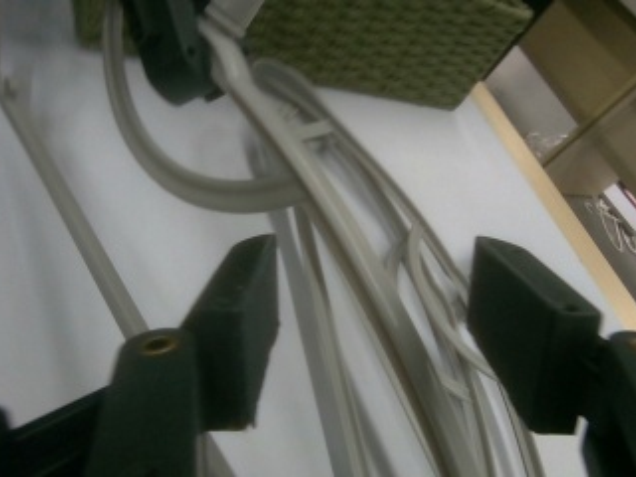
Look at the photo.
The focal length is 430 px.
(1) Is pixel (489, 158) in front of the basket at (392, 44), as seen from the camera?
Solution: nope
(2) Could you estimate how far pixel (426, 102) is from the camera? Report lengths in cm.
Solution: around 46.4 centimetres
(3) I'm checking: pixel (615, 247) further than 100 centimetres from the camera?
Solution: yep
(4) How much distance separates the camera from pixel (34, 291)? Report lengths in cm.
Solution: around 20.6 centimetres
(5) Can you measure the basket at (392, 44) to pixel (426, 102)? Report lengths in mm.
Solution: around 94 millimetres
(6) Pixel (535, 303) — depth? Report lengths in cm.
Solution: around 7.6 centimetres
